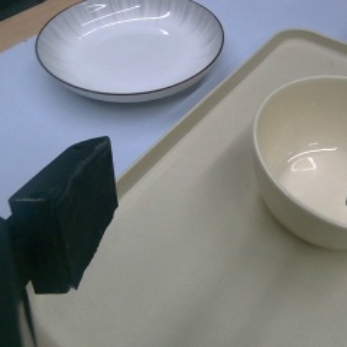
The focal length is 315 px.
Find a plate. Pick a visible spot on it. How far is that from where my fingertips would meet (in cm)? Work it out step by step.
Where the fingertips would meet: pixel (225, 159), depth ≈ 10.8 cm
Plate: pixel (129, 46), depth ≈ 34.2 cm
Ahead = object depth - fingertip depth = 34.2 - 10.8 = 23.4 cm
Right of the fingertips ≈ -9.4 cm
Down from the fingertips ≈ -13.4 cm
Straight-line distance = sqrt(ahead^2 + right^2 + down^2) = sqrt(23.4^2 + (-9.4)^2 + (-13.4)^2) = 28.6 cm
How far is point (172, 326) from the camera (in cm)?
18.3
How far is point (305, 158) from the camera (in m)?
0.250
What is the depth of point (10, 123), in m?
0.278
